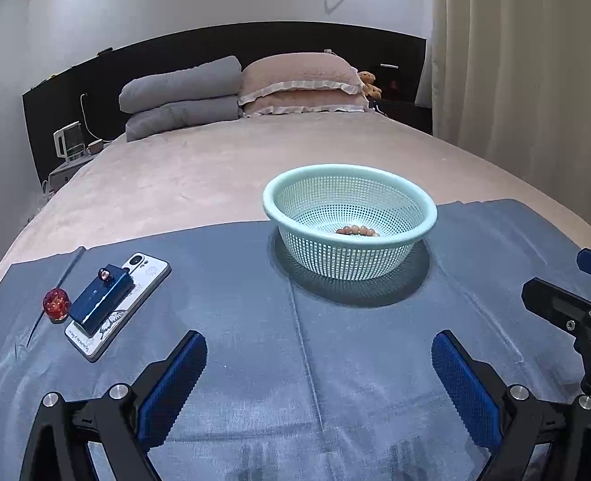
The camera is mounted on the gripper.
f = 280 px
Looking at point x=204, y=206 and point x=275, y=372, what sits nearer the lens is point x=275, y=372.
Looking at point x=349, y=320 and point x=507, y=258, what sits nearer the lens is point x=349, y=320.
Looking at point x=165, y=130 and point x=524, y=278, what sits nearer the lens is point x=524, y=278.
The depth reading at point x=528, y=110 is 85 cm.
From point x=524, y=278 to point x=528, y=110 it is 115 cm.
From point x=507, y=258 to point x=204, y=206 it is 49 cm.
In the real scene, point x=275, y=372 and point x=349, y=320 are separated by 9 cm, point to point.
